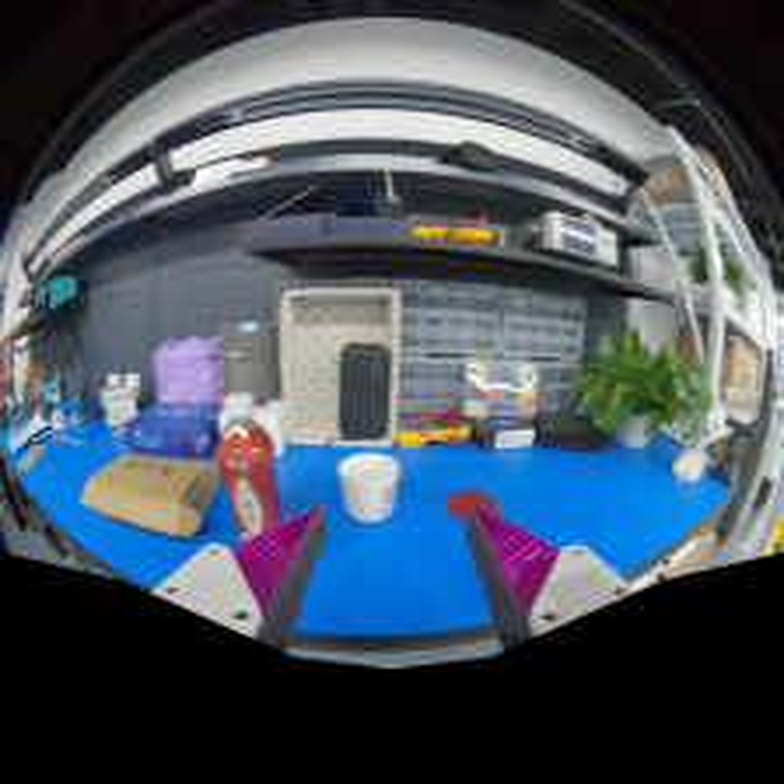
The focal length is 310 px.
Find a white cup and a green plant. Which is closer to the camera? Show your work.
White cup: pixel (369, 488), depth ~ 40.6 cm
Green plant: pixel (638, 379), depth ~ 57.4 cm
Depths: 40.6 < 57.4
Closer to the camera: white cup
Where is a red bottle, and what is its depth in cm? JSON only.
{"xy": [246, 470], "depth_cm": 27.6}
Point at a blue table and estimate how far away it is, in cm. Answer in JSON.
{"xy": [386, 579], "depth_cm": 32.3}
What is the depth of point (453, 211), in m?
0.807
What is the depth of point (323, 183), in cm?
66.6
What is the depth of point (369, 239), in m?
0.548
